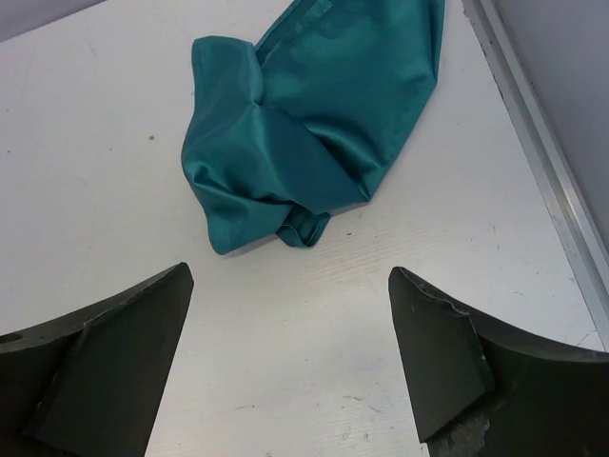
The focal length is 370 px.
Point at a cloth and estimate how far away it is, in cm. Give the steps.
Position in the image: (305, 116)
Opposite edges: (189, 127), (413, 127)
Size in pixels = 413 − 189 = 224 px
True size ≈ 23.8 cm
Depth = focal length × true size ÷ size in pixels = 370 × 23.8 ÷ 224 = 39.3 cm
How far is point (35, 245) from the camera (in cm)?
45.7
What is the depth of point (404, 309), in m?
0.129
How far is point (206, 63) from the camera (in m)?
0.442
